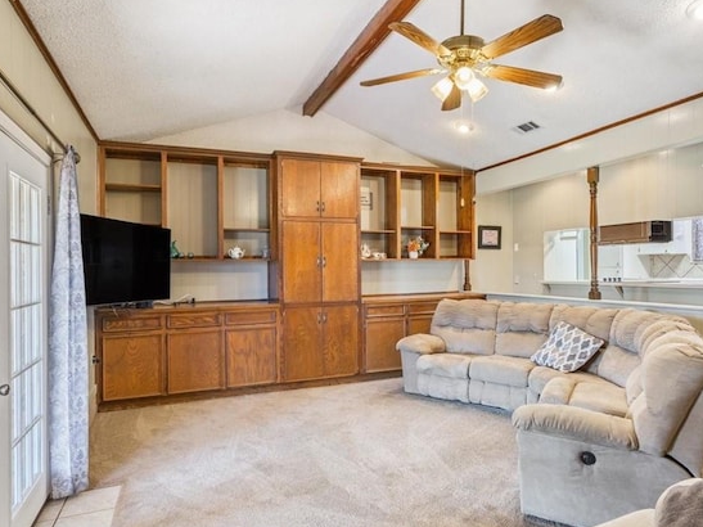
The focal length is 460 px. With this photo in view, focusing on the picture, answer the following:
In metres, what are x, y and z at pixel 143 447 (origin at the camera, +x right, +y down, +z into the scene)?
(-1.54, 1.36, 3.41)

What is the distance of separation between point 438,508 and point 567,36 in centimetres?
327

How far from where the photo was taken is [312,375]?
509cm

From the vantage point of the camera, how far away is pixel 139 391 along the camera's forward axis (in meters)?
4.46

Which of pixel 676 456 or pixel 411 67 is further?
pixel 411 67

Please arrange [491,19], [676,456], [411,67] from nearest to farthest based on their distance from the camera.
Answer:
[676,456]
[491,19]
[411,67]

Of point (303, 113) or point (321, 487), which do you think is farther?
point (303, 113)

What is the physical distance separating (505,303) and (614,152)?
1.81 metres

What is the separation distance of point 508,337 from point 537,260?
3.28 metres

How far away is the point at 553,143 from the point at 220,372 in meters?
4.36

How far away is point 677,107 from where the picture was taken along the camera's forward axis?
12.5ft

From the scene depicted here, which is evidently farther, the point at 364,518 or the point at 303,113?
the point at 303,113

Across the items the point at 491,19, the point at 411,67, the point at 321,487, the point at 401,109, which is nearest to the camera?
the point at 321,487

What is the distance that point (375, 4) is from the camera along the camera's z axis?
10.8 ft

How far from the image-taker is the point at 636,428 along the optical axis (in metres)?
2.15

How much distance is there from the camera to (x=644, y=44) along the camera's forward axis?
10.5 ft

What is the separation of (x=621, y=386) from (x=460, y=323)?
67.1 inches

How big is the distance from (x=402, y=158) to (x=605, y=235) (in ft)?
11.7

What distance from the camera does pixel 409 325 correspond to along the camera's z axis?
557 cm

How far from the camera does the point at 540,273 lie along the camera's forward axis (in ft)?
24.0

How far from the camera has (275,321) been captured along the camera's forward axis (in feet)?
16.3

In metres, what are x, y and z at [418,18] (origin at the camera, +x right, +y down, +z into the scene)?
(0.51, -1.85, 3.42)

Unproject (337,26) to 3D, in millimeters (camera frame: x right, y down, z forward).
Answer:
(-106, -1813, 3473)
